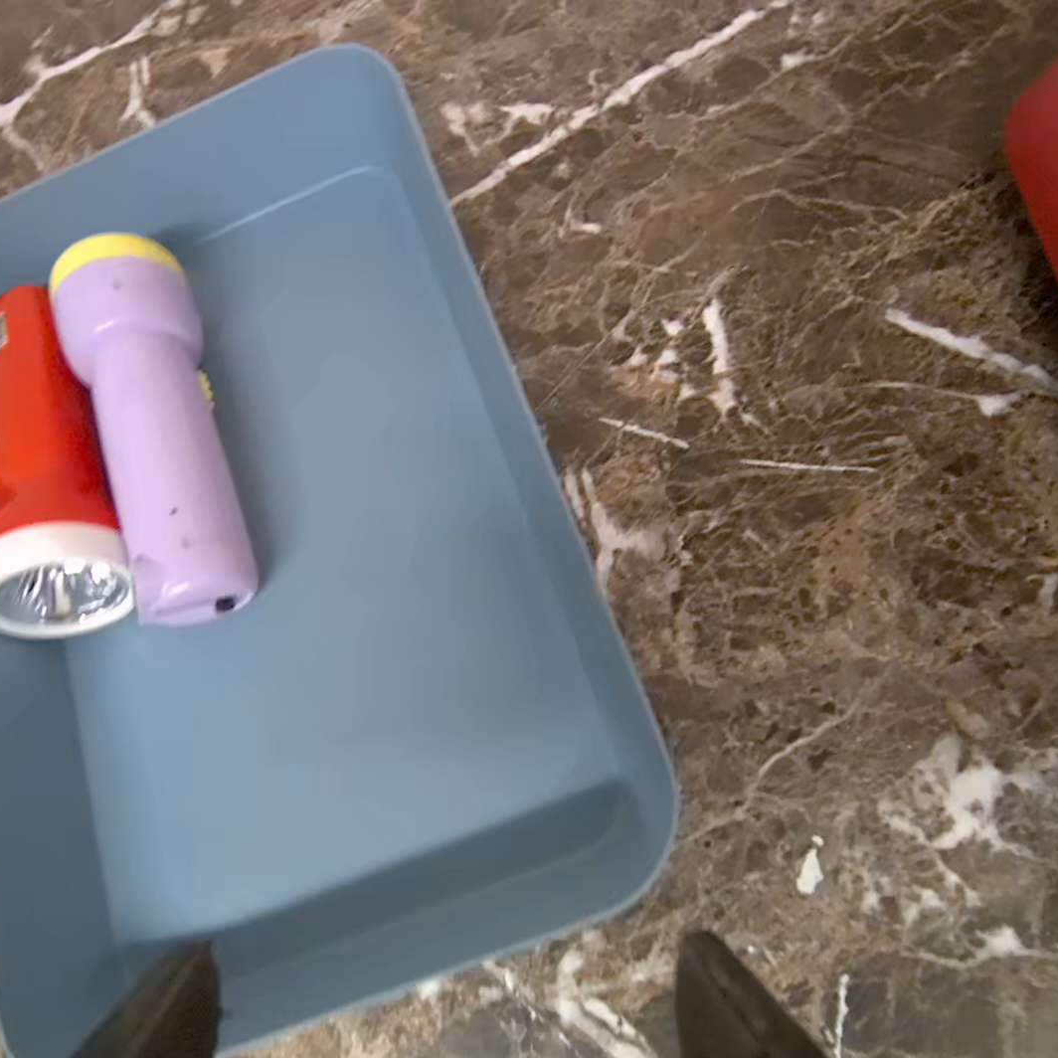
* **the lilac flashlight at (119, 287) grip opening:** 3.6cm.
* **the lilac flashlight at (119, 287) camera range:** 21.6cm.
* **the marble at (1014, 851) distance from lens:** 18.1cm.
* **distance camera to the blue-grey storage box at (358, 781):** 21.3cm.
